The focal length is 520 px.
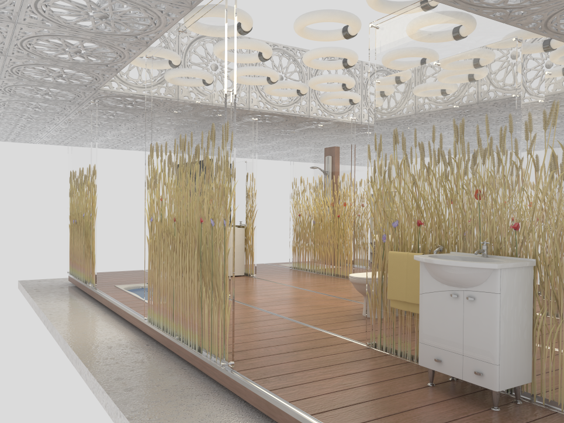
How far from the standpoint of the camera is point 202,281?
386 cm

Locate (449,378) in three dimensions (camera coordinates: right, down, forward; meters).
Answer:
(1.10, 1.10, 3.39)

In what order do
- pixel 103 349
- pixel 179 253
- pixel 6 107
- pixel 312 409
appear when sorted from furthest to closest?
pixel 6 107
pixel 103 349
pixel 179 253
pixel 312 409

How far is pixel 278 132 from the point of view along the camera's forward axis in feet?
37.2

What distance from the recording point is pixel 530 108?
2.98 metres

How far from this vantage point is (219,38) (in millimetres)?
3625

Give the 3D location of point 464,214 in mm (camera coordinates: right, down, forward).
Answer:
(1186, 21, 3363)

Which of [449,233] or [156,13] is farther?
[156,13]

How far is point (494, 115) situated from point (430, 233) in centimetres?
90

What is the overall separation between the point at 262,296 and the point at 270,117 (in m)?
4.03

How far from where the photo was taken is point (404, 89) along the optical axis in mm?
3828

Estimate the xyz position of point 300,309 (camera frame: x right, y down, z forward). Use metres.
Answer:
(0.20, 1.09, 5.76)

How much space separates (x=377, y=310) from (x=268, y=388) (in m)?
1.24

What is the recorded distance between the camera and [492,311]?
282 centimetres

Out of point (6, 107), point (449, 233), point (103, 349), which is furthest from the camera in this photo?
point (6, 107)

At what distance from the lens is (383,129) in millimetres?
4016

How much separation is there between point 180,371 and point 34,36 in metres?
3.58

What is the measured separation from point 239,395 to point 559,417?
6.14ft

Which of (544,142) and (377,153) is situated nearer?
(544,142)

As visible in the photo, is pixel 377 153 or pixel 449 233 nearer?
pixel 449 233

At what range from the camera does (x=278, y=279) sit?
27.0 feet

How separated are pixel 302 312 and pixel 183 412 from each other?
8.29ft

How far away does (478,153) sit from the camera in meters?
3.28
